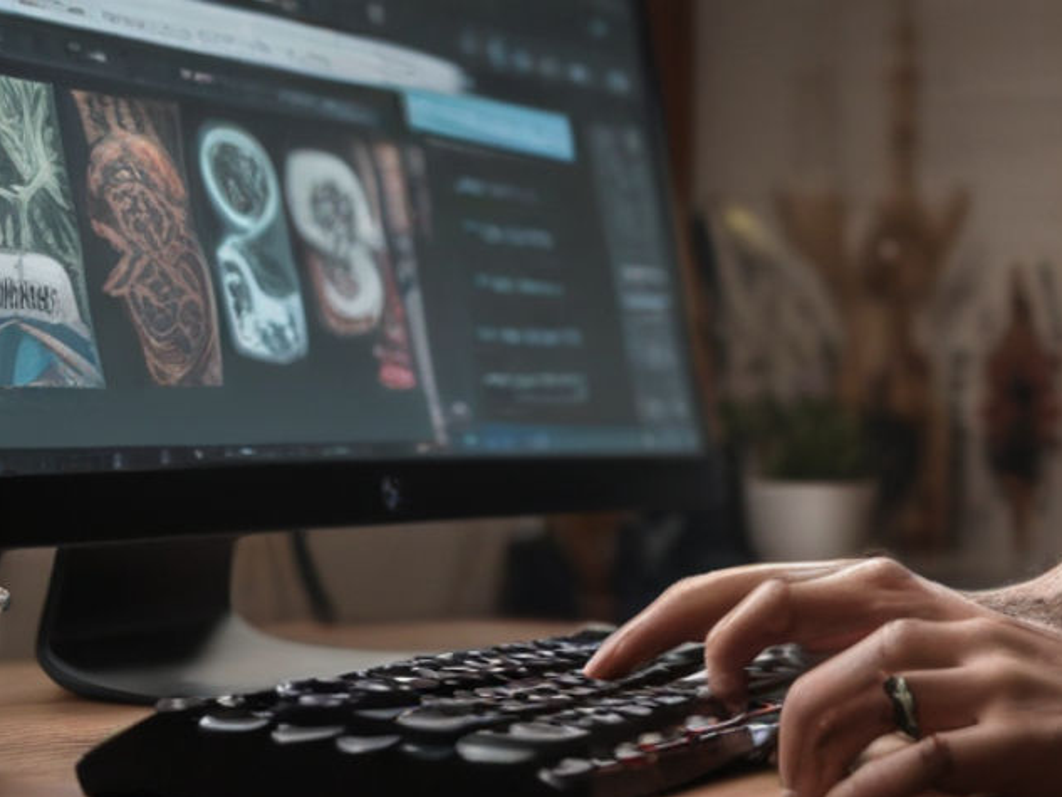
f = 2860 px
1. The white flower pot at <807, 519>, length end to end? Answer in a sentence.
Measured end to end, the white flower pot at <807, 519> is approximately 13 cm.
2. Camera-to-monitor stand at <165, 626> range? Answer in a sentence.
Seen from the camera, the monitor stand at <165, 626> lies at a depth of 151 cm.
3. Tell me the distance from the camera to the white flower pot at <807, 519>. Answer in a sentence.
The z-distance from the camera to the white flower pot at <807, 519> is 289 cm.
